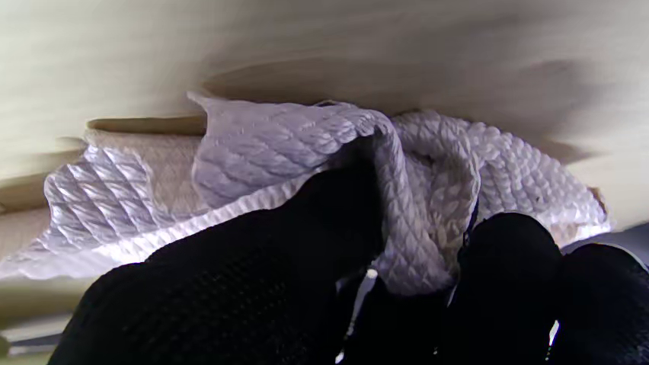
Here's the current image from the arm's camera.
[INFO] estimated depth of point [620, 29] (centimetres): 7.5
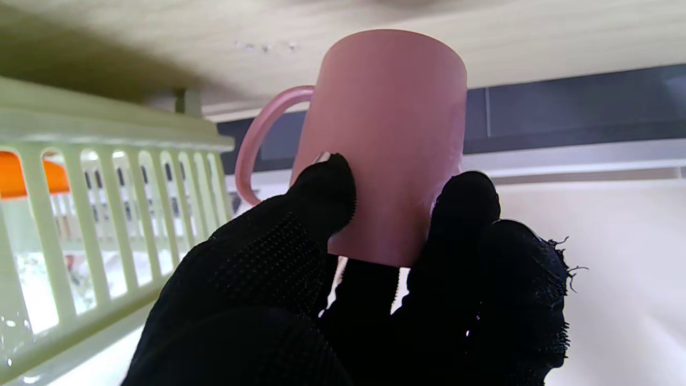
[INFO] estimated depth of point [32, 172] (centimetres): 16.1
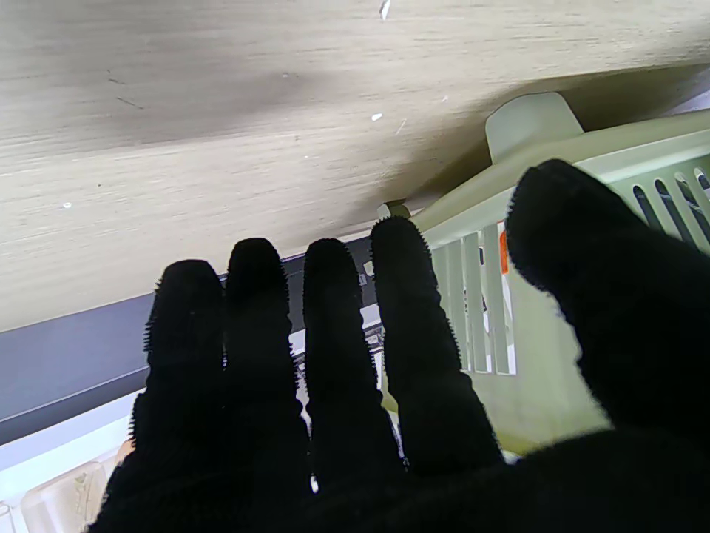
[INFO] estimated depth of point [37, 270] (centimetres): 26.9
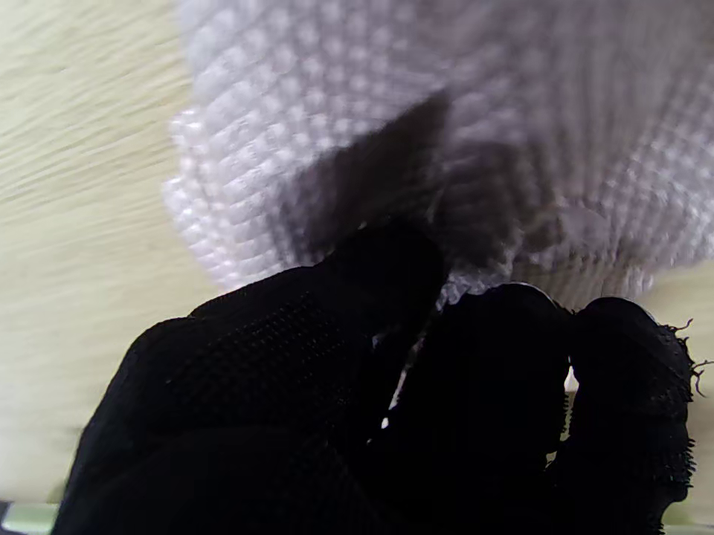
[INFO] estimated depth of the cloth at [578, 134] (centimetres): 8.3
